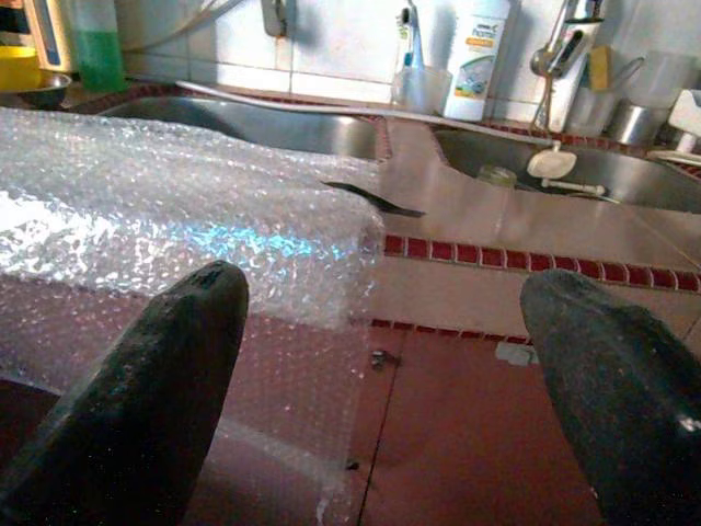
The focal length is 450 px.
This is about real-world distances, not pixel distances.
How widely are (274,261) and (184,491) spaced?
254mm

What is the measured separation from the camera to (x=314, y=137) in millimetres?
775

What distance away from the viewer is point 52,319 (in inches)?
14.54

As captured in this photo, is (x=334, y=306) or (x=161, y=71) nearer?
(x=334, y=306)

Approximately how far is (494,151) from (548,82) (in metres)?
0.144

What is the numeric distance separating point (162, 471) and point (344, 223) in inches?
10.85

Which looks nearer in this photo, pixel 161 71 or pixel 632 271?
pixel 632 271

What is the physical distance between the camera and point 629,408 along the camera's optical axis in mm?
65

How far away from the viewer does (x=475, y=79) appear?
729 mm

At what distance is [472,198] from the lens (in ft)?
1.445

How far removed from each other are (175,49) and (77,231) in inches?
24.12

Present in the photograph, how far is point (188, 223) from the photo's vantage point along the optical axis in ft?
1.053

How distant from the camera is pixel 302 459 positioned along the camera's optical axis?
1.438 feet

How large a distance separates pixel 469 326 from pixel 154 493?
1.092 feet

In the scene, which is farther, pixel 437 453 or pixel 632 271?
pixel 437 453

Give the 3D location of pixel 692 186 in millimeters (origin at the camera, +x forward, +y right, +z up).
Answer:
(640, 498, 103)

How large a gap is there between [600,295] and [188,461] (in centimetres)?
7.6

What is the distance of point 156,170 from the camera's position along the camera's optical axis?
0.365 metres

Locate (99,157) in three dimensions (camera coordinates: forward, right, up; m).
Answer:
(0.377, -0.211, 0.085)

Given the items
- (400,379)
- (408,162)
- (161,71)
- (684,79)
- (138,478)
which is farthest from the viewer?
(161,71)

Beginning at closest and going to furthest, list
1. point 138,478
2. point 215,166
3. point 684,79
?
point 138,478 < point 215,166 < point 684,79

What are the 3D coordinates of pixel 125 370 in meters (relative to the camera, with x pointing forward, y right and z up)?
(0.061, -0.030, -0.015)

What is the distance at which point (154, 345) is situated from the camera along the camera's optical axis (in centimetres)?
6.4
